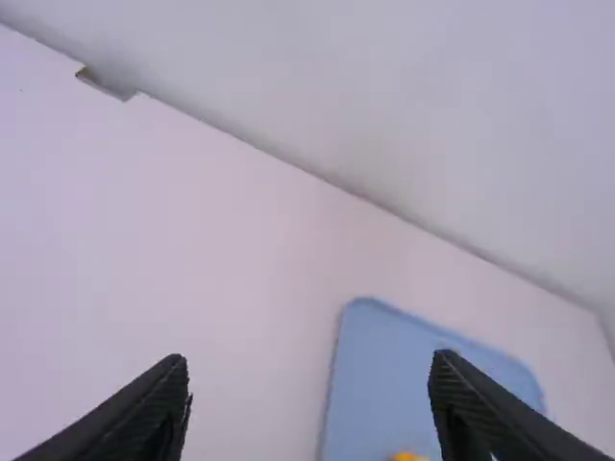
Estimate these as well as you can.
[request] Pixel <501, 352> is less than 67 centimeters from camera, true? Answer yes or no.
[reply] Yes
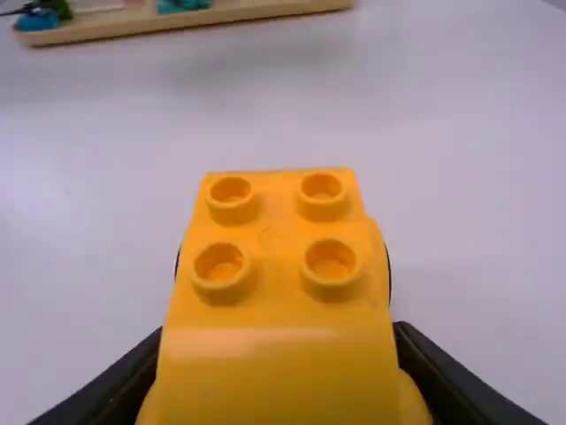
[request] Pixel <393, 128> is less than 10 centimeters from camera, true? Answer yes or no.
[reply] No
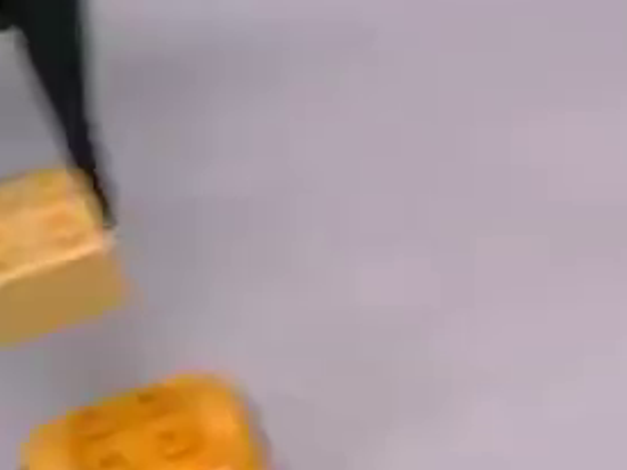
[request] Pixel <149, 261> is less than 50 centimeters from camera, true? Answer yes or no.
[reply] Yes
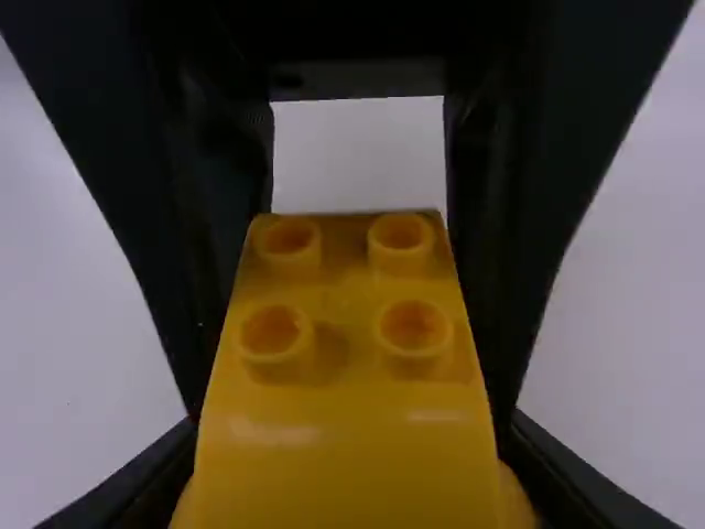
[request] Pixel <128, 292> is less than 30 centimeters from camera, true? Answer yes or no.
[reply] Yes
